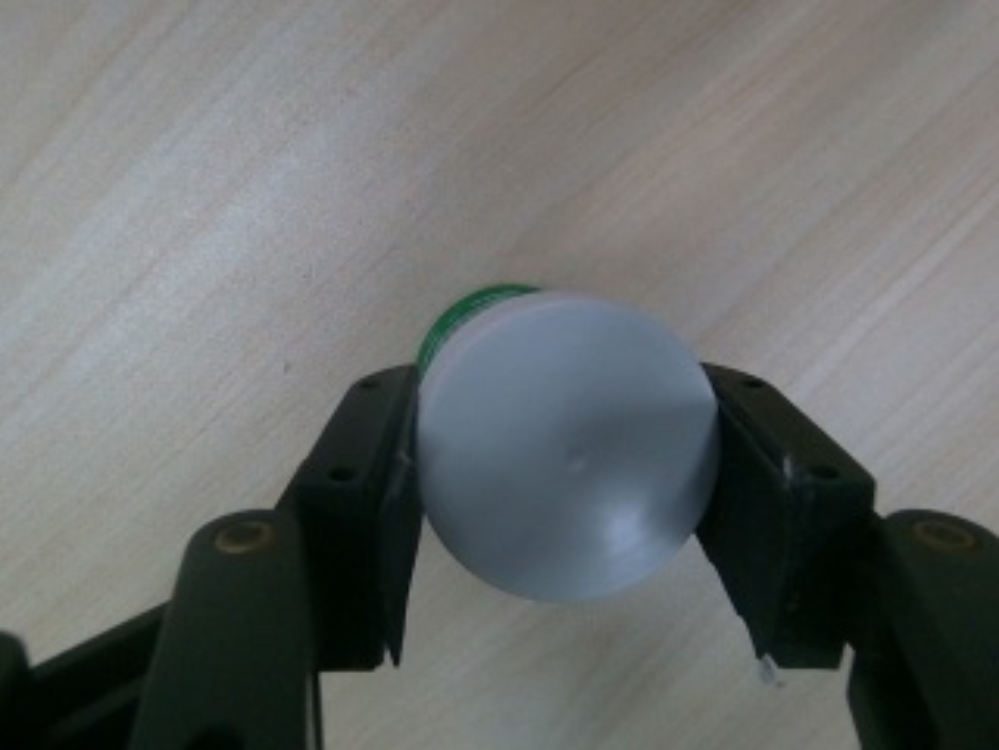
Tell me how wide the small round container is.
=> 4 centimeters
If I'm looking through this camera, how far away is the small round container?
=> 8 centimeters
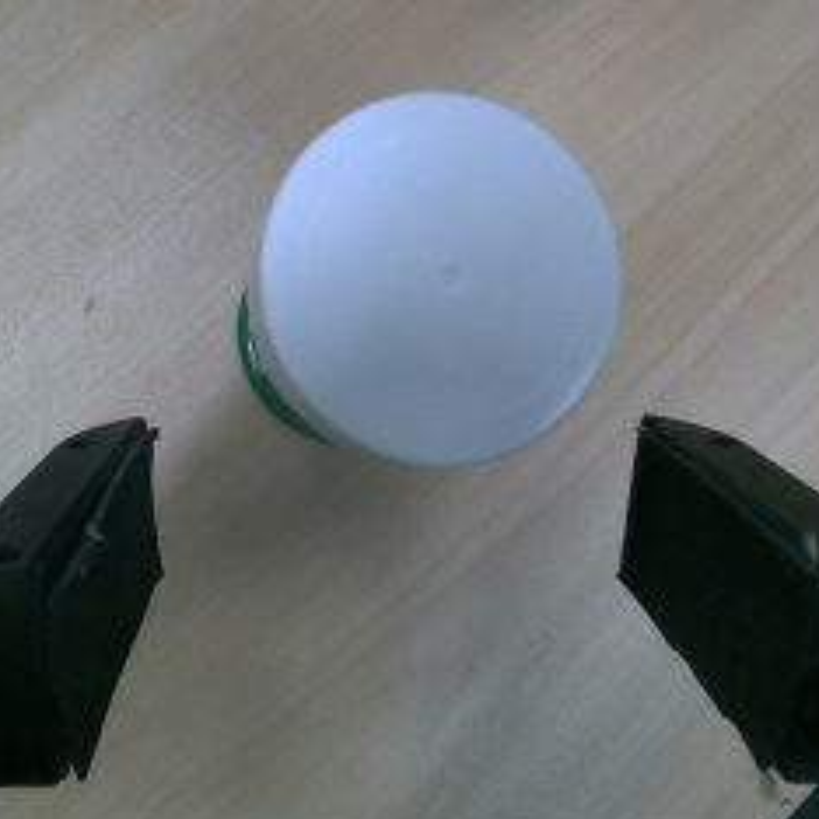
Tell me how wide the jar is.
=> 4 centimeters
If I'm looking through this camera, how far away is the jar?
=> 8 centimeters
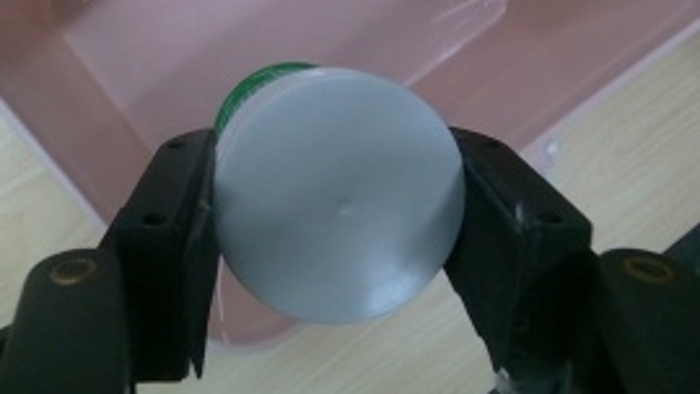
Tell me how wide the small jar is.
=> 4 centimeters
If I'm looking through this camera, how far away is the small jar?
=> 9 centimeters
